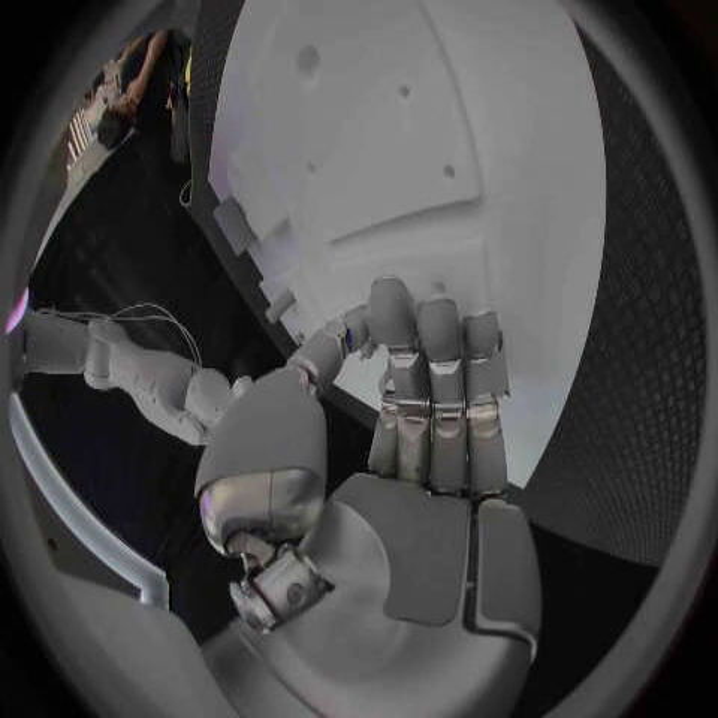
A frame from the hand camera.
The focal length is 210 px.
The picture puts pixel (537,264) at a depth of 7 centimetres.
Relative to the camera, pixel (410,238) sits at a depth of 11 centimetres.
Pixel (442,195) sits 7 centimetres from the camera.
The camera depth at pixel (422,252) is 10 centimetres.
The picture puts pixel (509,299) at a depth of 9 centimetres.
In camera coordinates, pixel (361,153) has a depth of 8 centimetres.
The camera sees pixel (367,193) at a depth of 10 centimetres.
